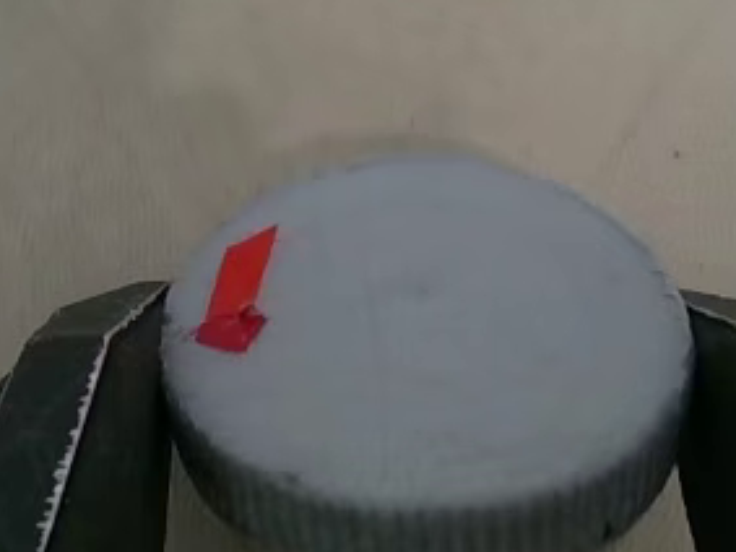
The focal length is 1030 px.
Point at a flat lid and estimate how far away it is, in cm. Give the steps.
Pixel: (425, 368)
Edges: (162, 367), (690, 367)
Span in the image = 690 - 162 = 528 px
Real span ~ 4.4 cm
Distance = focal length * real span / span in the image = 1030 * 4.4 / 528 = 8.6 cm
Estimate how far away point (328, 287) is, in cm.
9.0
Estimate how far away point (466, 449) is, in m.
0.078
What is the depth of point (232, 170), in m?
0.129
